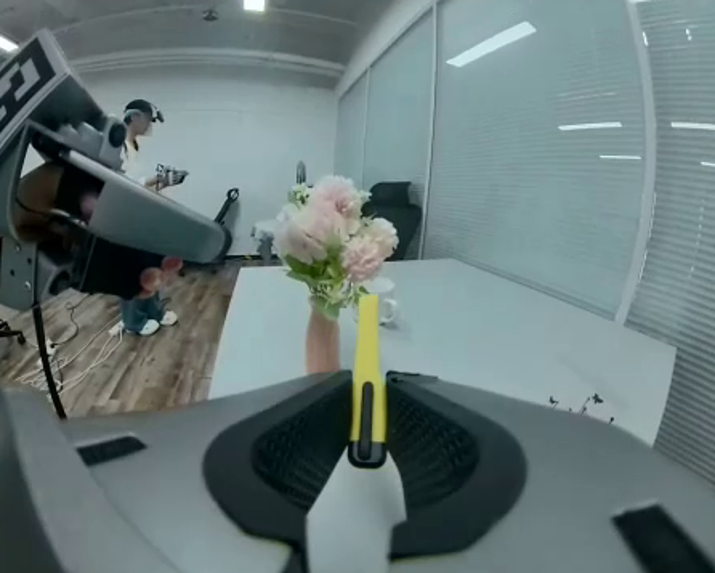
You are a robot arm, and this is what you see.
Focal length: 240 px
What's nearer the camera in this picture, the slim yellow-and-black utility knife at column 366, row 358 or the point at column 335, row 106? the slim yellow-and-black utility knife at column 366, row 358
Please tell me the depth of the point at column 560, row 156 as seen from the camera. 61.5 centimetres
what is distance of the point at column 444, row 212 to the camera 125.4 centimetres
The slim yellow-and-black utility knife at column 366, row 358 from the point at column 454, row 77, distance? 152.6 centimetres
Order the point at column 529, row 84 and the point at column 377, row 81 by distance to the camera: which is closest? the point at column 529, row 84
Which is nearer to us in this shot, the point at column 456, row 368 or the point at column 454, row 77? the point at column 456, row 368
